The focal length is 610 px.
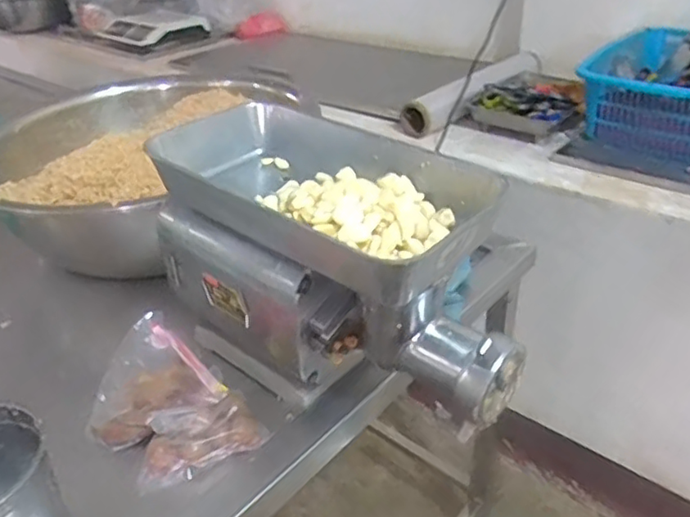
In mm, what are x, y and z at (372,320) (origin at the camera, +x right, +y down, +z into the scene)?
(27, 62, 617)

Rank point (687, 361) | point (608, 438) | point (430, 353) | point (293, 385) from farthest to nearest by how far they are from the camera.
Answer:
point (608, 438) > point (687, 361) > point (293, 385) > point (430, 353)

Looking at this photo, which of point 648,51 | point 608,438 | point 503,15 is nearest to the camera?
point 608,438

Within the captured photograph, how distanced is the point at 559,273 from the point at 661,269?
0.191 metres

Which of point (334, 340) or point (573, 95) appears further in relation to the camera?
point (573, 95)

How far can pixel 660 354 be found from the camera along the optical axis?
1.186 metres

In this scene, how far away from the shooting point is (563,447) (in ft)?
4.989

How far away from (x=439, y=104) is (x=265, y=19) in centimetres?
142.4

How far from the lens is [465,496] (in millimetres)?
1369

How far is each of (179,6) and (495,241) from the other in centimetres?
205.5

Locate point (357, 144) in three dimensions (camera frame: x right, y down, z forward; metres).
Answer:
(0.014, -0.134, 0.716)

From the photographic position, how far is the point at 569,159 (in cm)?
135.7

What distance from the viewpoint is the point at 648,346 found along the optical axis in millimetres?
1198

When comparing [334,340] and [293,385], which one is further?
[293,385]

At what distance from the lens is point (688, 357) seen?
115.4cm

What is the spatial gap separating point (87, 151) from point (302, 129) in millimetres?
427

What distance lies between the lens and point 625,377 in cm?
123.4

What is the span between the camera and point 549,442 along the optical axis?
154.0 cm

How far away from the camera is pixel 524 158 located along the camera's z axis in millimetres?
1384

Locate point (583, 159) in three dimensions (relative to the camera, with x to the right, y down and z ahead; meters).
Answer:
(0.528, -0.220, 1.354)

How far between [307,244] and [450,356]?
0.190m

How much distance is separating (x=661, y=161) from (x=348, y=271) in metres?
1.027

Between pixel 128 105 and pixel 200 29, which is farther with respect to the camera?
pixel 200 29
